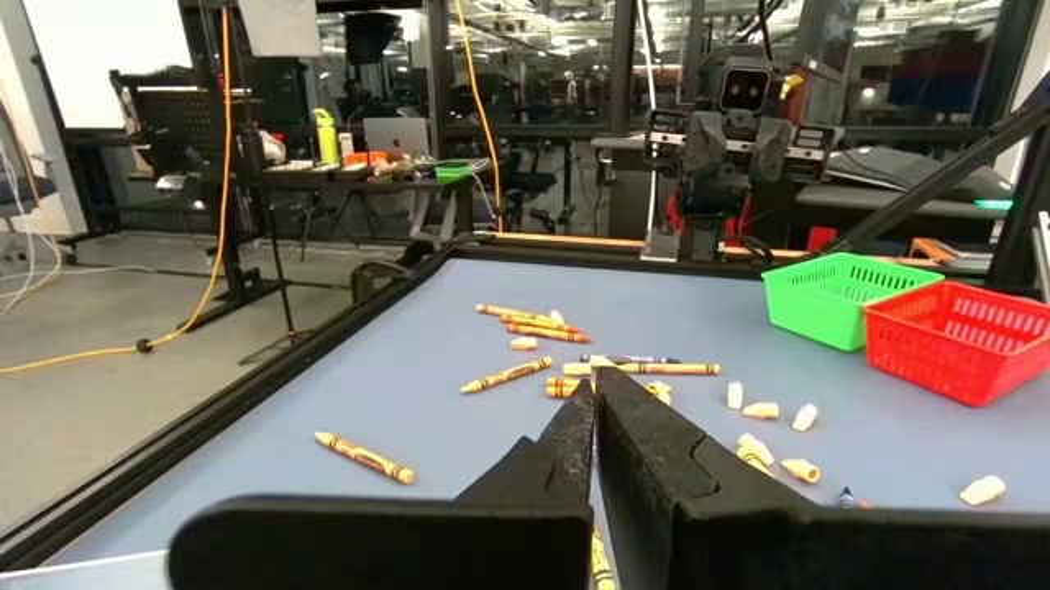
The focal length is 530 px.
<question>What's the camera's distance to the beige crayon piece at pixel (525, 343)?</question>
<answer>Approx. 52.9 centimetres</answer>
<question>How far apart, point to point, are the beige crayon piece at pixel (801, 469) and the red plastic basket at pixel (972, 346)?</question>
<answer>Approx. 19.0 centimetres</answer>
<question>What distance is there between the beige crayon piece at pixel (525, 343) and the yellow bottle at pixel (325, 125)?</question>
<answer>Approx. 226.3 centimetres</answer>
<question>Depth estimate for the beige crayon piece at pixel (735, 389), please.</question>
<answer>Approx. 43.8 centimetres</answer>
